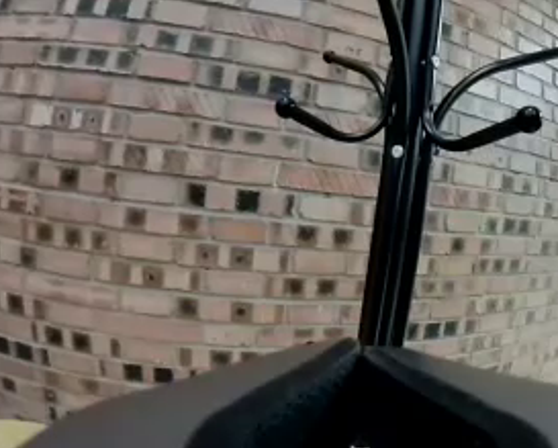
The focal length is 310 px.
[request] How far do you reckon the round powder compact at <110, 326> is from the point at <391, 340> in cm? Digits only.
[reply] Can't see any round powder compact
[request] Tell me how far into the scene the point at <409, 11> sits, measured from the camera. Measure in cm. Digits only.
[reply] 29.3
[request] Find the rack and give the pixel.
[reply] <405, 138>
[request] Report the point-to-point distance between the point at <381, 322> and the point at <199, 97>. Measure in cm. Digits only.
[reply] 60.3
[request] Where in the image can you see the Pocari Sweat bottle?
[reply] Pocari Sweat bottle not found
